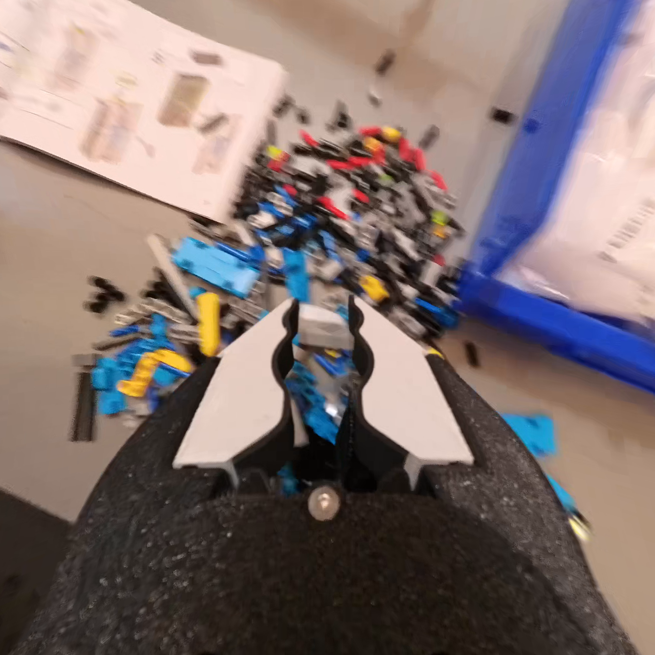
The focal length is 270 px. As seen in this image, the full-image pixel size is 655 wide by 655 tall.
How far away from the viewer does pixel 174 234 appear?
20.1cm

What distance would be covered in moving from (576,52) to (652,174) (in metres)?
0.07

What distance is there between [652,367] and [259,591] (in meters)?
0.19

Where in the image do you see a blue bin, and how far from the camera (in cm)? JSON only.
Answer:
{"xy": [553, 319], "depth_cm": 13.8}

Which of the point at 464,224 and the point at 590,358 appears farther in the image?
the point at 464,224

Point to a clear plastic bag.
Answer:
(602, 184)

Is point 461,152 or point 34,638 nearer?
point 34,638

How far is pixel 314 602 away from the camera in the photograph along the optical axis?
0.04m

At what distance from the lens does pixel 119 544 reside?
49 millimetres

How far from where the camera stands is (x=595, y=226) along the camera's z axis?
13.0cm

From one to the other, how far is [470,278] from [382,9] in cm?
22.5

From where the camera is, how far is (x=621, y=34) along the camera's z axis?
0.311 ft

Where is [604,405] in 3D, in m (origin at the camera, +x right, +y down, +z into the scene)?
(0.183, 0.052, 0.182)

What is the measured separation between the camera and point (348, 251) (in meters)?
0.18

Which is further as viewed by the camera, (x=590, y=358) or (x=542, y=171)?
(x=590, y=358)

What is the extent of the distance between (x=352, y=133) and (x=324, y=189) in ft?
0.17

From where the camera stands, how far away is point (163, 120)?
0.20 m

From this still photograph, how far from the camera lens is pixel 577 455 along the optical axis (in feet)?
0.59

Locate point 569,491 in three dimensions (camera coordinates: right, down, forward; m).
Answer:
(0.157, 0.106, 0.178)
